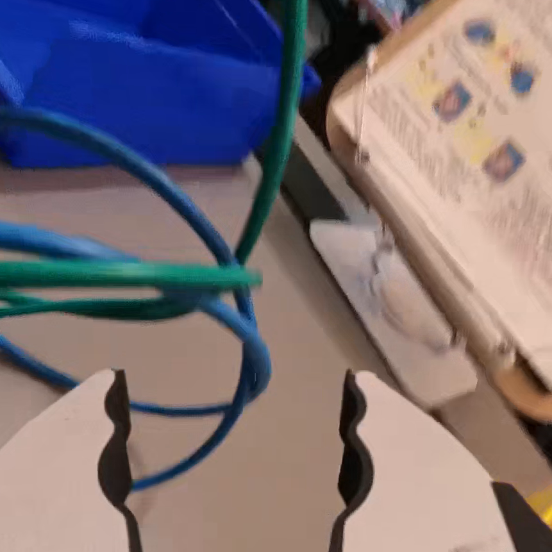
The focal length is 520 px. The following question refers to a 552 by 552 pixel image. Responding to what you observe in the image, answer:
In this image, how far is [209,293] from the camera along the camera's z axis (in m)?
0.129

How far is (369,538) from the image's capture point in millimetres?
73

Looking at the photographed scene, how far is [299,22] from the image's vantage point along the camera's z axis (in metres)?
0.170

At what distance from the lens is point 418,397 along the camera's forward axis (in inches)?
19.33

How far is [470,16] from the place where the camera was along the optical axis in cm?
48.7

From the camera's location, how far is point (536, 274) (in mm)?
426

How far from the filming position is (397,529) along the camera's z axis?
0.247 ft

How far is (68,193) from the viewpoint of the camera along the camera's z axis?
0.373 meters
